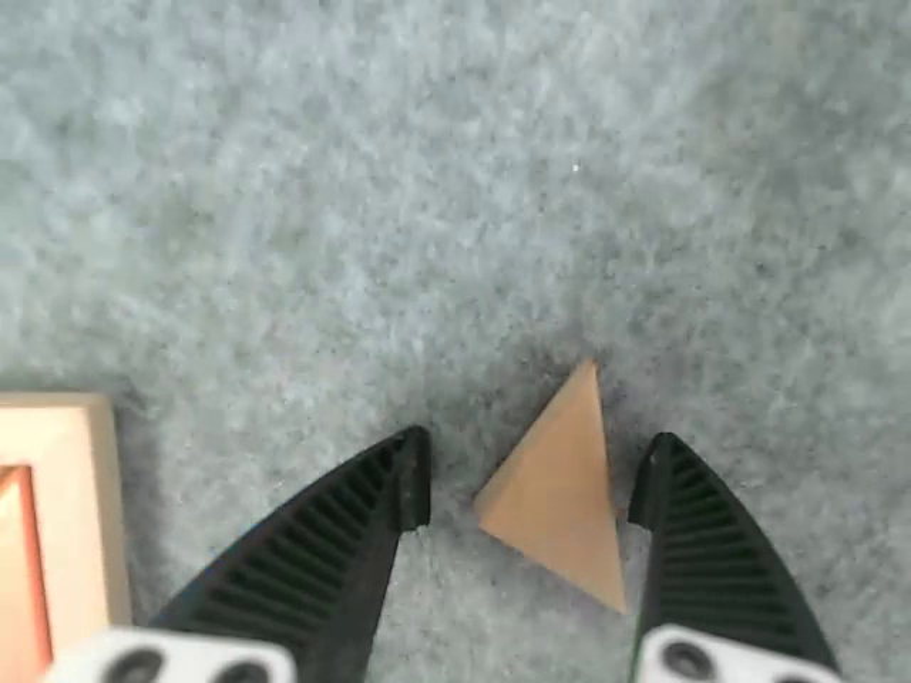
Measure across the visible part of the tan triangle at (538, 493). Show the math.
Actual size ~ 2.5 cm
Edge pixels: (475, 502), (610, 485)
Size in pixels = sqrt((610 - 475)**2 + (502 - 485)**2) = 136 px
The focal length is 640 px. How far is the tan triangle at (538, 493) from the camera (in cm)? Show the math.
Depth = focal length * actual size / size in pixels = 640 * 2.5 / 136 = 11.8 cm
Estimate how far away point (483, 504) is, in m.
0.116
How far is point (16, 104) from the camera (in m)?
0.097
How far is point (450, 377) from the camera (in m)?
0.113
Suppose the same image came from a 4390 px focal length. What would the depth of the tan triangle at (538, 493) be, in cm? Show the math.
Depth = focal length * actual size / size in pixels = 4390 * 2.5 / 136 = 80.7 cm
